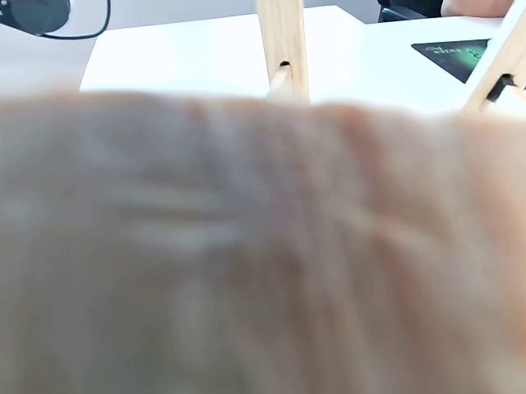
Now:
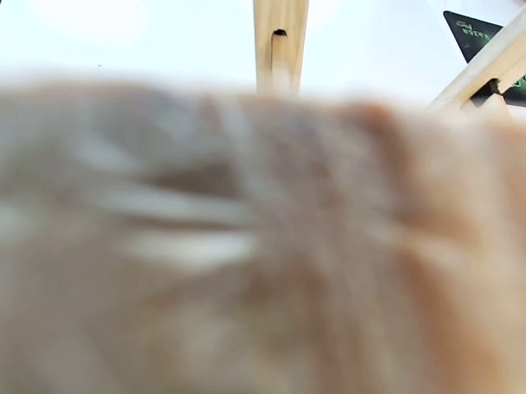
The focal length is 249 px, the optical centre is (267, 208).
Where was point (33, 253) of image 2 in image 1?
[107, 234]
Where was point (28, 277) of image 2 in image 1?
[105, 247]
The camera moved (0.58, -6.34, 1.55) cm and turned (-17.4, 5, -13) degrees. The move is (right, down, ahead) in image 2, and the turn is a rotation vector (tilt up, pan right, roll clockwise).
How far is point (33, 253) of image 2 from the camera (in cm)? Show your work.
In image 1: (107, 234)
Lens distortion: small
With the camera's turn undone = (107, 234) rotated by (17.4, -5, 13) degrees = (74, 114)
Parallax in y = 114 - 253 = -139 px
Pixels from centre = 114 - 208 = -94 px
Depth = (focal length · move down - pixels from centre · move ahead) / parallax = (249 · (-6.34) - (-94) · 1.55) / (-139) = (-1578.66 - (-145.7)) / (-139) = -1432.96 / (-139) = 10.3 cm
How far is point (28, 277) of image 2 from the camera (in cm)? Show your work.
In image 1: (105, 247)
Lens distortion: small
With the camera's turn undone = (105, 247) rotated by (17.4, -5, 13) degrees = (72, 128)
Parallax in y = 128 - 277 = -149 px
Pixels from centre = 128 - 208 = -80 px
Depth = (focal length · move down - pixels from centre · move ahead) / parallax = (249 · (-6.34) - (-80) · 1.55) / (-149) = (-1578.66 - (-124)) / (-149) = -1454.66 / (-149) = 9.8 cm
